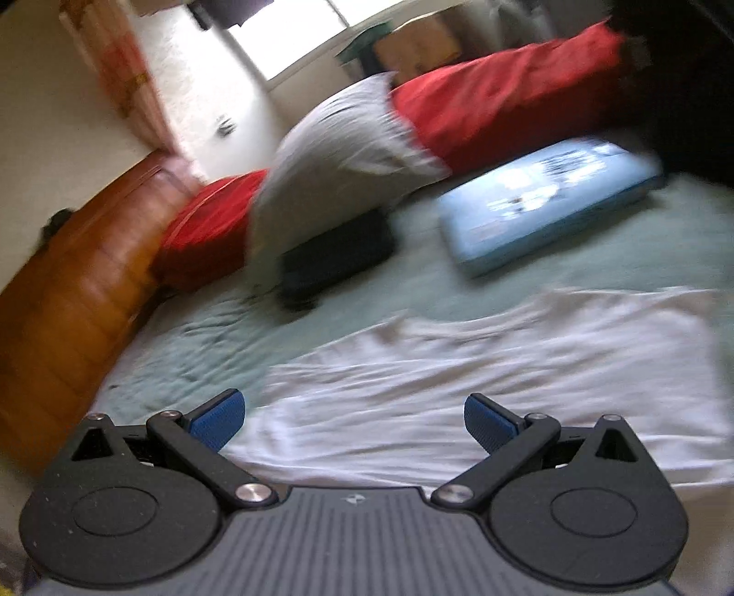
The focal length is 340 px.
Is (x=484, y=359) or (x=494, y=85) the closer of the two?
(x=484, y=359)

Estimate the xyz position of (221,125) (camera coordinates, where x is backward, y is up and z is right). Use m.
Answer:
(-1.792, 1.192, -0.836)

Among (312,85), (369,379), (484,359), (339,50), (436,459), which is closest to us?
(436,459)

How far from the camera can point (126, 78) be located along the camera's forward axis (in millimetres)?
1067

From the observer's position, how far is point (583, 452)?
6.5 centimetres

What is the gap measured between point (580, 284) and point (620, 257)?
0.055m

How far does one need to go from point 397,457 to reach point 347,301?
263 mm

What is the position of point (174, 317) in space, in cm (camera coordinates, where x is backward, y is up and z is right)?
(-96.2, -0.6, -56.4)

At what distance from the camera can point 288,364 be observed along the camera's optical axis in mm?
414

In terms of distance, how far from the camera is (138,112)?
120.1 centimetres

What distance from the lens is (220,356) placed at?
0.575 metres

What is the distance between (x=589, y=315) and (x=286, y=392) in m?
0.323

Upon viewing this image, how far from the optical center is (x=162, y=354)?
2.558 ft

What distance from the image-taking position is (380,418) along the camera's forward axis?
0.927 ft

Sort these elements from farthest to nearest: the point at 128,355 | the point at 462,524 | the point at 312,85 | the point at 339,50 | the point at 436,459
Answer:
1. the point at 312,85
2. the point at 339,50
3. the point at 128,355
4. the point at 436,459
5. the point at 462,524

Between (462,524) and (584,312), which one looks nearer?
(462,524)

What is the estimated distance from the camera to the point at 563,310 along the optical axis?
24.7 centimetres

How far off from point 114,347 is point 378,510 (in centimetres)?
137.2

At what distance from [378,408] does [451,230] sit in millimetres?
240

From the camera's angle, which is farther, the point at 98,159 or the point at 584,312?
the point at 98,159

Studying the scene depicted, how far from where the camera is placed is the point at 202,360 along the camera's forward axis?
0.608 meters

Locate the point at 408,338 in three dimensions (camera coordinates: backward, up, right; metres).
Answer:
(-0.339, -0.024, 0.054)

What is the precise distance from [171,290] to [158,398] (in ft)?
2.301
